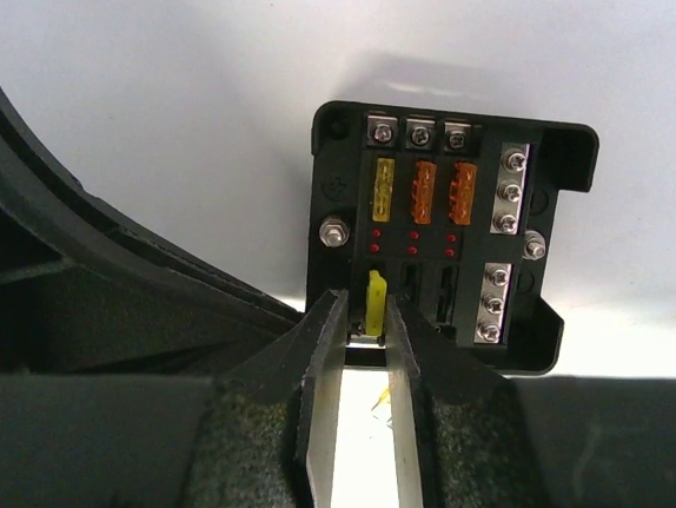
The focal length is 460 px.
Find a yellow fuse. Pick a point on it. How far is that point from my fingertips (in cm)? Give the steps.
Where the fingertips would meet: at (356, 302), depth: about 14.9 cm
Yellow fuse: at (385, 165), depth: about 13.9 cm
Ahead = object depth - fingertip depth = 13.9 - 14.9 = -1.0 cm
Right of the fingertips: about 0.9 cm
Down from the fingertips: about -4.2 cm
Total distance = sqrt(ahead^2 + right^2 + down^2) = sqrt((-1.0)^2 + 0.9^2 + (-4.2)^2) = 4.4 cm
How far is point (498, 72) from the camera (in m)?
0.165
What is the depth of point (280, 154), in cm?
16.6
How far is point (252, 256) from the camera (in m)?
0.174
